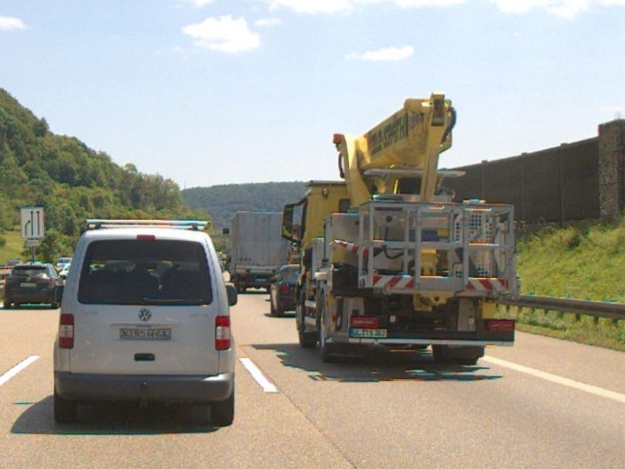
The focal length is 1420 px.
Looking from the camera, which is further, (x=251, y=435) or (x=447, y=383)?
(x=447, y=383)

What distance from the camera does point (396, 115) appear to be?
70.5ft

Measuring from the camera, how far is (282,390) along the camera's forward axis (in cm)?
1708

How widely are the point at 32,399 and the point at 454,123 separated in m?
7.64

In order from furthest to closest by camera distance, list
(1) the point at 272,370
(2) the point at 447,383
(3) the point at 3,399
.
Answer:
(1) the point at 272,370, (2) the point at 447,383, (3) the point at 3,399

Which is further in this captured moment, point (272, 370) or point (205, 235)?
point (272, 370)

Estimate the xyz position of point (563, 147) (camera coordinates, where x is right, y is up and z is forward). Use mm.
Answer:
(9599, 3188, 55796)

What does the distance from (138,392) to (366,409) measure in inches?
127

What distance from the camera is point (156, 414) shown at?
13.2 m

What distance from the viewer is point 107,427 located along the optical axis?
42.5ft

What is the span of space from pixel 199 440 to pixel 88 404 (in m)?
1.64

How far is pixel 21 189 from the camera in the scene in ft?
249

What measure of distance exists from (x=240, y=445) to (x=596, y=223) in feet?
124

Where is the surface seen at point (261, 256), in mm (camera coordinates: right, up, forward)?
(-2539, -1037, 69995)

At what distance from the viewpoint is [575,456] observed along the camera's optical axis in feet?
38.0

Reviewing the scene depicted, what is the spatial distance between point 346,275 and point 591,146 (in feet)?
108

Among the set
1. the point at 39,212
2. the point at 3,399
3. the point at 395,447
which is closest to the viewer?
the point at 395,447

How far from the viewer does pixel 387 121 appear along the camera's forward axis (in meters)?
22.5

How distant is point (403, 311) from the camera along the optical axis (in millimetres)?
20853

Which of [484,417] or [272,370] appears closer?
[484,417]

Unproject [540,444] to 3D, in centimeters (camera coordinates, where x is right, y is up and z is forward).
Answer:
(191, -169, 1218)

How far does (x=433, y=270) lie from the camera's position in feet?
65.9

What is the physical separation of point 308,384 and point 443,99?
15.2 feet
